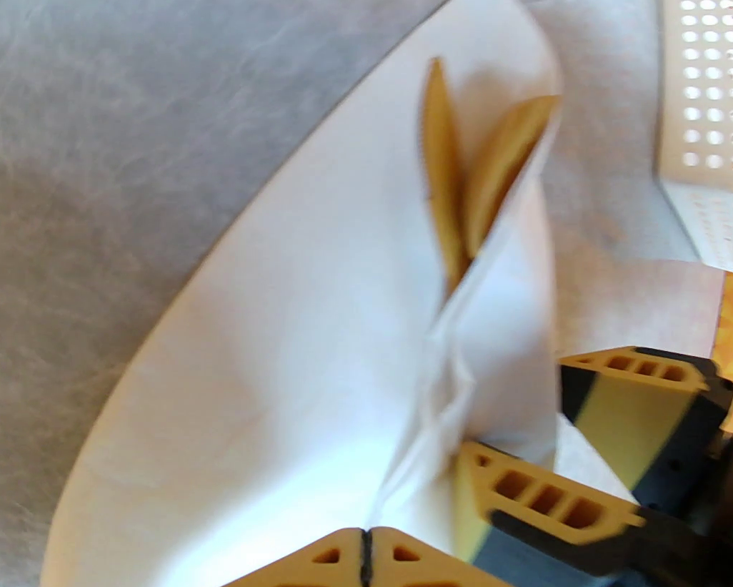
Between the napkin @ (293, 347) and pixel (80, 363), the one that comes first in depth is pixel (80, 363).
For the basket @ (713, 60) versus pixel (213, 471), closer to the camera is pixel (213, 471).
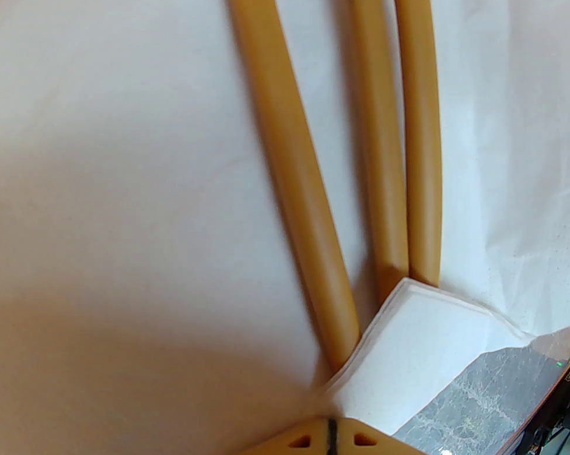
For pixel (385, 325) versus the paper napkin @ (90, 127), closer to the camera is the paper napkin @ (90, 127).
